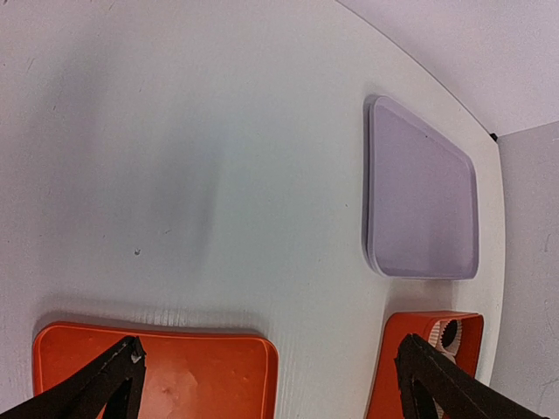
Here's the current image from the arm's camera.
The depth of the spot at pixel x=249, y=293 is 23.0 cm.
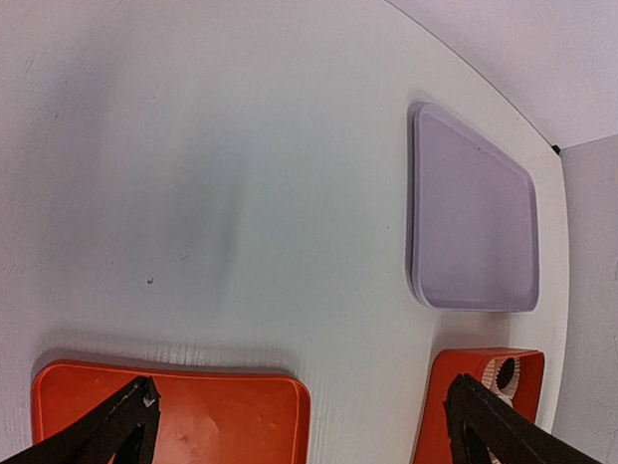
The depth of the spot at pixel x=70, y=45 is 17.1 cm.
